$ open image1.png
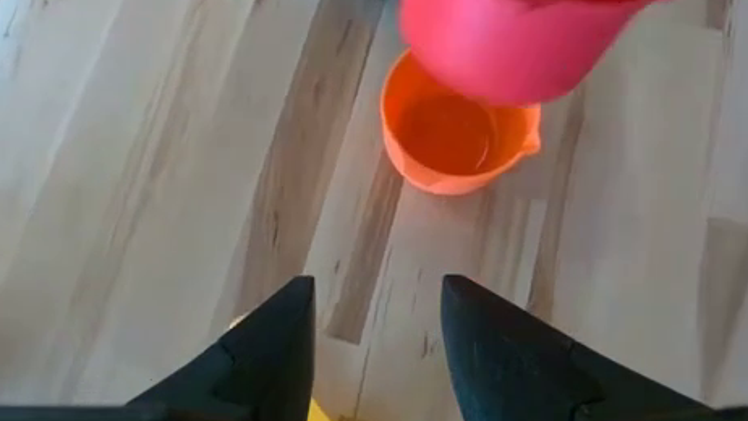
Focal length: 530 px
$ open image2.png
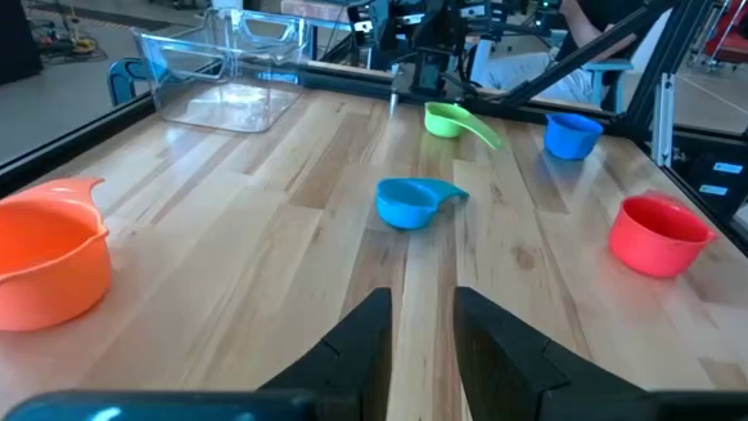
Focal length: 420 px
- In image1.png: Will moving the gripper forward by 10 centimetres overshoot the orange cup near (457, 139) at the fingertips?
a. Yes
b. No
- b
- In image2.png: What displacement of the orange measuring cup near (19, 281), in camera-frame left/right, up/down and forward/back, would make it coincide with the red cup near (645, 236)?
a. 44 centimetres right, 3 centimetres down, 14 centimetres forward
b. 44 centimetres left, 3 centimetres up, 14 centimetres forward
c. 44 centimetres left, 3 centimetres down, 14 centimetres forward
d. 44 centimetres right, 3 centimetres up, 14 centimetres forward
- d
